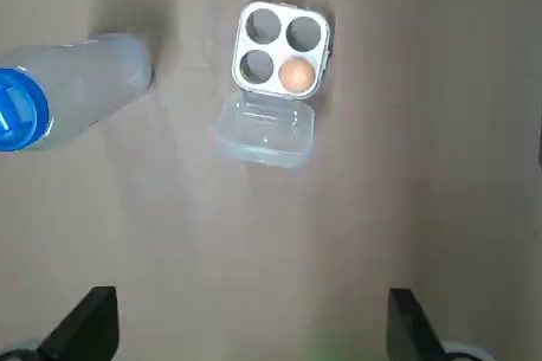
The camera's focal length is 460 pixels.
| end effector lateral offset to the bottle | 7.1 inches to the left |
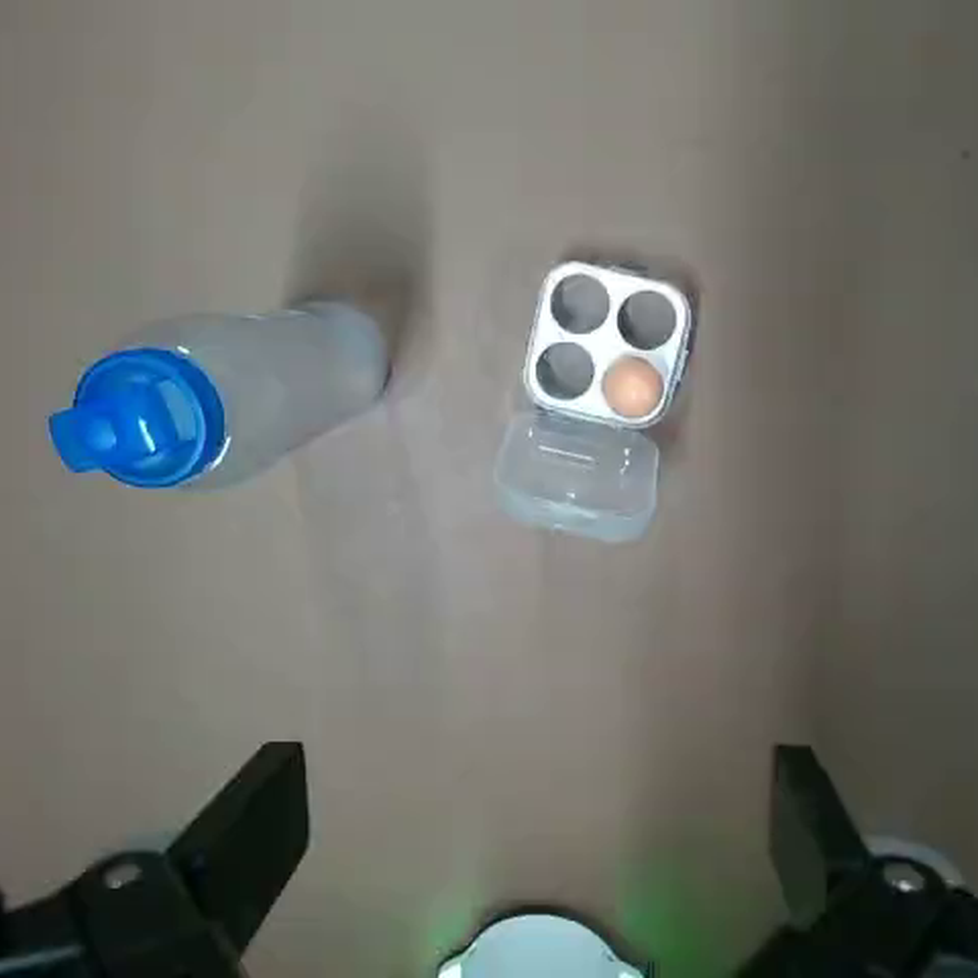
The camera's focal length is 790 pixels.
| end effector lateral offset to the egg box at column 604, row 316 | 0.5 inches to the right |
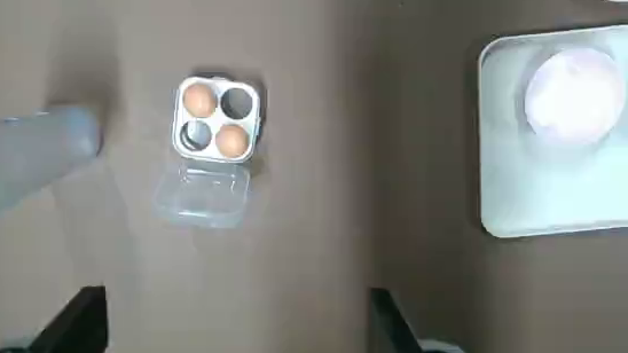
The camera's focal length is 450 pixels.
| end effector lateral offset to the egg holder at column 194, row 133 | 3.5 inches to the left |
